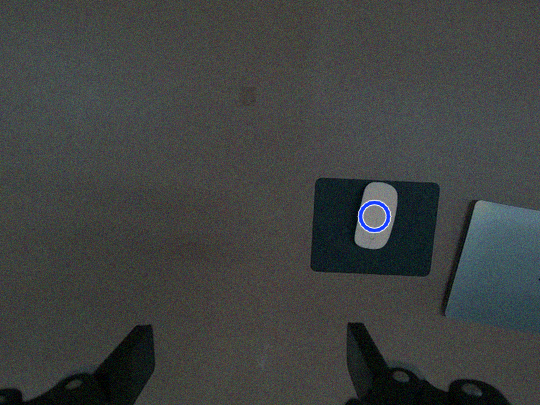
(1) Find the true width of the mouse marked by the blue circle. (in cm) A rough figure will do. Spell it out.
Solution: six centimetres
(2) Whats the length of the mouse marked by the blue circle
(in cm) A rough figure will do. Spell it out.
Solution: eleven centimetres
